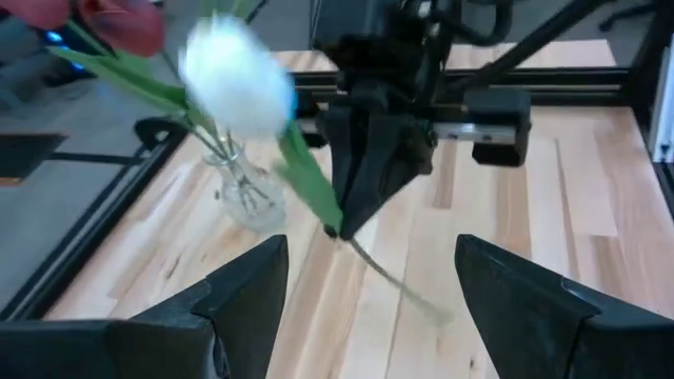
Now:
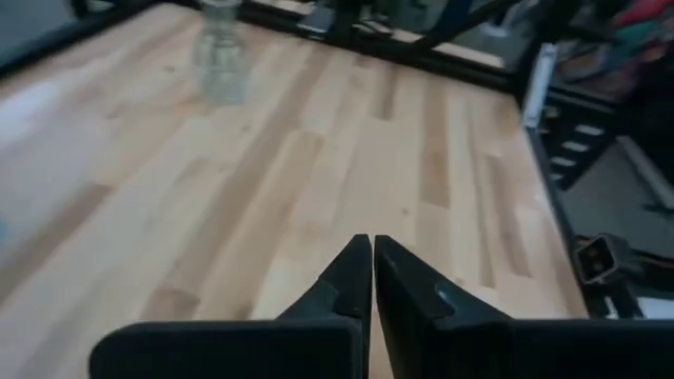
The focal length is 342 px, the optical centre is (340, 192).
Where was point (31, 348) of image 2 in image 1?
out of view
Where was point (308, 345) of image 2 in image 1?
on the gripper
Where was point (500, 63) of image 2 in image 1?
[609, 53]
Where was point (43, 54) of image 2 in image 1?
[120, 211]
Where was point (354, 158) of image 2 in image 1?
[405, 282]
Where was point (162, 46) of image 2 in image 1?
[210, 167]
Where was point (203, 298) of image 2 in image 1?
out of view
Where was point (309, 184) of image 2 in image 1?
[353, 335]
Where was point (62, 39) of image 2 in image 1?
[132, 191]
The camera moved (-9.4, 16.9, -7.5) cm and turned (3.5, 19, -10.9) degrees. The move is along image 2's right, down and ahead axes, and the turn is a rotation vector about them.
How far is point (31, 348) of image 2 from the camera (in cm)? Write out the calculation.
In image 1: out of view, so can't triangulate
Depth by eye ≈ 23.8 cm
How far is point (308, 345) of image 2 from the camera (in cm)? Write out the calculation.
In image 1: it moves with the camera, so can't triangulate
Depth by eye ≈ 3.6 cm
